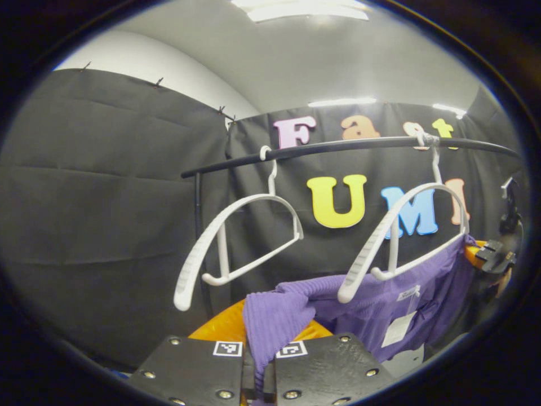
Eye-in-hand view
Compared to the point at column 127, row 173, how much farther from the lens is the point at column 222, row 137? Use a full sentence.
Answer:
Depth-wise, the point at column 222, row 137 exceeds the point at column 127, row 173 by 661 millimeters.
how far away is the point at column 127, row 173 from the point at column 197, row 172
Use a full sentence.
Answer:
The point at column 197, row 172 and the point at column 127, row 173 sit about 544 millimeters from each other.
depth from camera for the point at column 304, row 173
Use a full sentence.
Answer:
By my estimate, the point at column 304, row 173 is 990 millimeters from the camera.
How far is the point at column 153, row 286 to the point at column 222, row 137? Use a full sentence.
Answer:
The segment joining the point at column 153, row 286 and the point at column 222, row 137 has a length of 1233 millimeters.
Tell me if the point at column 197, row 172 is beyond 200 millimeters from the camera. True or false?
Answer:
True.
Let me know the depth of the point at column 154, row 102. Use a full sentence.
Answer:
The depth of the point at column 154, row 102 is 762 millimeters.
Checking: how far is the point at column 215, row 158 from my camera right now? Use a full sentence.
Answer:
The distance from the camera to the point at column 215, row 158 comes out to 1171 millimeters.
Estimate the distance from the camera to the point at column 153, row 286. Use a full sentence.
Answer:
The distance from the camera to the point at column 153, row 286 is 612 millimeters.
